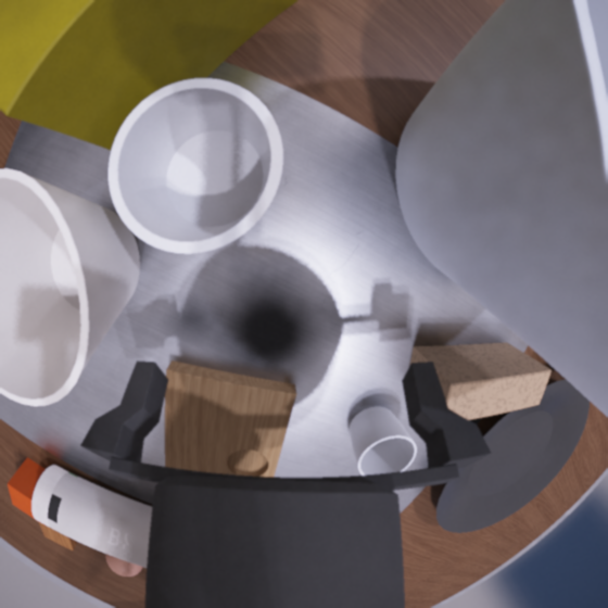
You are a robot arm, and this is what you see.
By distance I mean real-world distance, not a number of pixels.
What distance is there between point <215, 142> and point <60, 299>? 0.125 meters
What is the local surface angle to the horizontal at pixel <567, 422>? 24°
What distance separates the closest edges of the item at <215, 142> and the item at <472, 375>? 0.115 meters
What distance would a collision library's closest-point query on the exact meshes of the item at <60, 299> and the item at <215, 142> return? 0.011 meters
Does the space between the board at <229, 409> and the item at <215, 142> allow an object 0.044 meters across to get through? yes
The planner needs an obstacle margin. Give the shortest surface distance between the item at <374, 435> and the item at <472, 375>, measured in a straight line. 0.020 meters
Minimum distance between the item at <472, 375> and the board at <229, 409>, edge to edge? 0.071 meters
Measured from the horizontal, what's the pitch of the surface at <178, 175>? 0°
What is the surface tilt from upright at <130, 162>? 1°
